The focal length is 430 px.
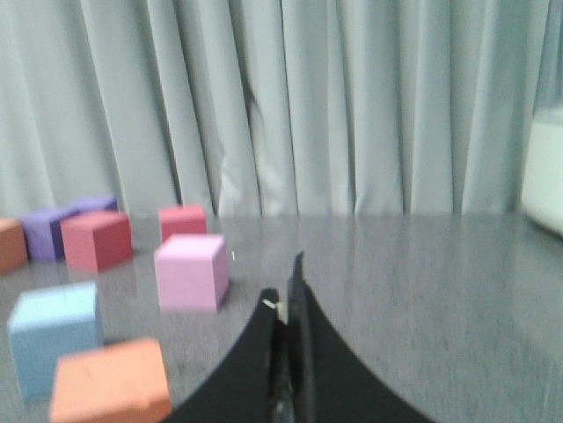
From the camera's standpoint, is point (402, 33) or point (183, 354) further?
point (402, 33)

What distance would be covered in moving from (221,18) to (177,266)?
1.506ft

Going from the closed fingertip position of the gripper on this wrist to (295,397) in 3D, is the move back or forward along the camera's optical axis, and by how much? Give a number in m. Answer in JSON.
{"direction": "back", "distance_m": 0.026}

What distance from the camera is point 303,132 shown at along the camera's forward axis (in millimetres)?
764

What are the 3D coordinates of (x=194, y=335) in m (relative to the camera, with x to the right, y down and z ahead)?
(-0.080, 0.128, 0.417)

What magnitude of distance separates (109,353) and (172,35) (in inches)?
23.27

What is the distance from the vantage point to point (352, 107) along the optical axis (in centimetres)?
75.8

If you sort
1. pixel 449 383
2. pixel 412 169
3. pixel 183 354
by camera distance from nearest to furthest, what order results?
pixel 449 383, pixel 183 354, pixel 412 169

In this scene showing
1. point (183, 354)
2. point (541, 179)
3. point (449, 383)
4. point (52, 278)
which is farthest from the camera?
point (541, 179)

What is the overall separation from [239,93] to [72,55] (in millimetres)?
303

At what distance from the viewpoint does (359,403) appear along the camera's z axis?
0.07m

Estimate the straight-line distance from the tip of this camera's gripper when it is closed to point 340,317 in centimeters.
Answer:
33.6

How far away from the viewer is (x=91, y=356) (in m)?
0.28

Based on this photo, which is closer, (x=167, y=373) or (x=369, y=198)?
(x=167, y=373)

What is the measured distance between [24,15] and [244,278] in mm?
608

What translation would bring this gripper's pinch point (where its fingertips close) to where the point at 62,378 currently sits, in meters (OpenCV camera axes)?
(-0.133, 0.074, 0.146)

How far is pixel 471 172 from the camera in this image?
0.76m

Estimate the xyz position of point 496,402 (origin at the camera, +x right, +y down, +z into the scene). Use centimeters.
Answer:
(15.7, 14.4, 31.4)

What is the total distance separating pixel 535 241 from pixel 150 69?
26.76 inches

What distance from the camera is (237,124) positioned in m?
0.77

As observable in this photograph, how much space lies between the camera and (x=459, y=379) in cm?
33.9

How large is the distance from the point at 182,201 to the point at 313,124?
28.2 cm

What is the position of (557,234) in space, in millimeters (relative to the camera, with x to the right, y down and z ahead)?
(419, 50, 657)

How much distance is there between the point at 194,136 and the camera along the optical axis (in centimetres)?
78.4

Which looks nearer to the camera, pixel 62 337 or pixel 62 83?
pixel 62 337

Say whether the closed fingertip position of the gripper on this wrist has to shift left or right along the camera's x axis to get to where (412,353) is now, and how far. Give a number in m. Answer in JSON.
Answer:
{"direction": "right", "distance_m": 0.111}

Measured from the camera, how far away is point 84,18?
0.72m
